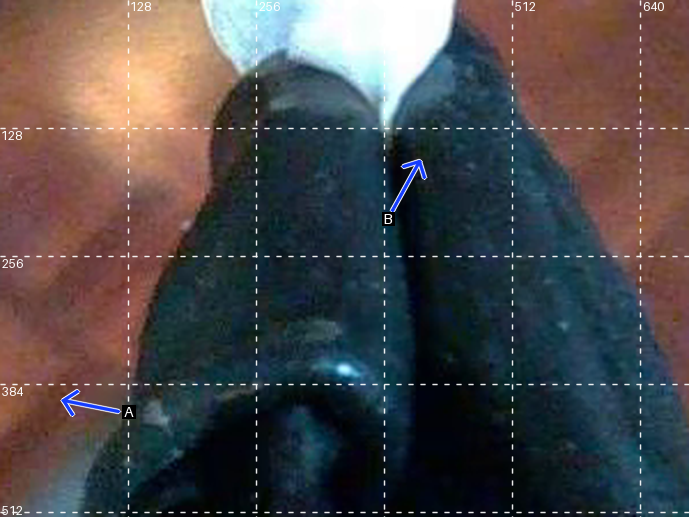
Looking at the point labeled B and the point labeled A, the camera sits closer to the point labeled B.
